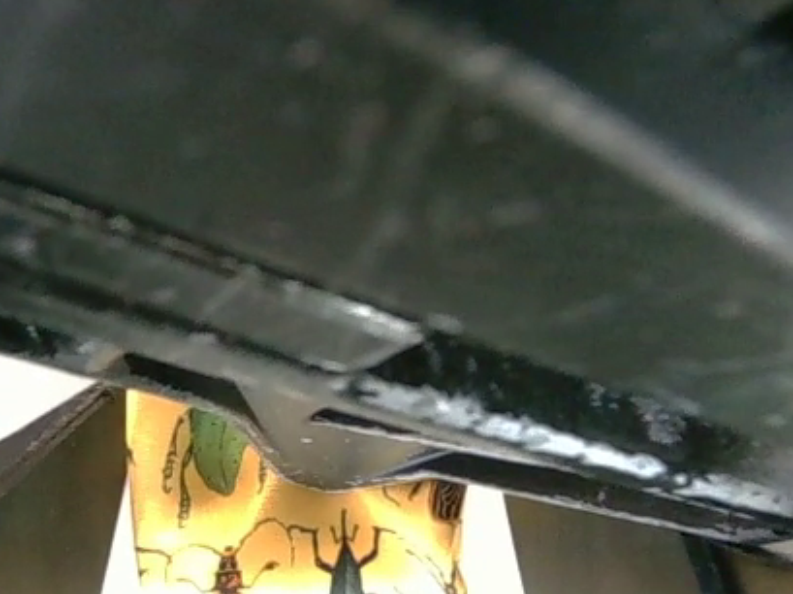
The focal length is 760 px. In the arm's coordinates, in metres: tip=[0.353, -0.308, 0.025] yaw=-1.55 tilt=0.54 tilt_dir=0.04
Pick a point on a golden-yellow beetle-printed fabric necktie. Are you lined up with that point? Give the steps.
Golden-yellow beetle-printed fabric necktie: at (278, 561)
Going straight down, the gripper lands at: (311, 390)
Gap right in the picture ≈ -0.004 m
Gap up in the picture ≈ -0.012 m
Picture right, in the arm's axes = (cos(yaw), sin(yaw)) = (cos(-1.55), sin(-1.55)) = (0.021, -1.000)
Picture up, in the arm's axes = (-sin(yaw), cos(yaw)) = (1.000, 0.021)
Move = gap right × picture right + gap up × picture up = -0.004 × (0.021, -1.000) + (-0.012) × (1.000, 0.021) = (-0.012, 0.004) m
Goal = tip + move = (0.353, -0.308) + (-0.012, 0.004) = (0.341, -0.304) m
Length of the move = √((-0.012)² + 0.004²) = 0.013 m
Lined up (within 0.02 m)? 0.013 < 0.02, so yes
